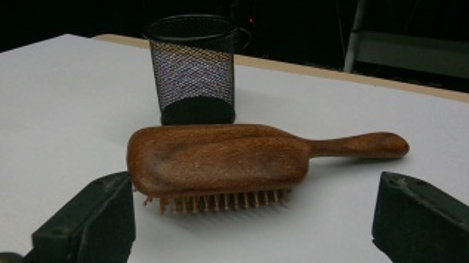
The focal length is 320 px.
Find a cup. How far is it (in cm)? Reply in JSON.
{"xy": [193, 39], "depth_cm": 27.4}
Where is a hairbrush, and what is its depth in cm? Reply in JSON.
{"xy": [207, 166], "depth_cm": 21.5}
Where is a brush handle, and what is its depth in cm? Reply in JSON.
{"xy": [382, 144], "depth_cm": 27.6}
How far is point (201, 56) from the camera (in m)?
0.285
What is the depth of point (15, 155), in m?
0.313
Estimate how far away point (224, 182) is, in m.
0.214
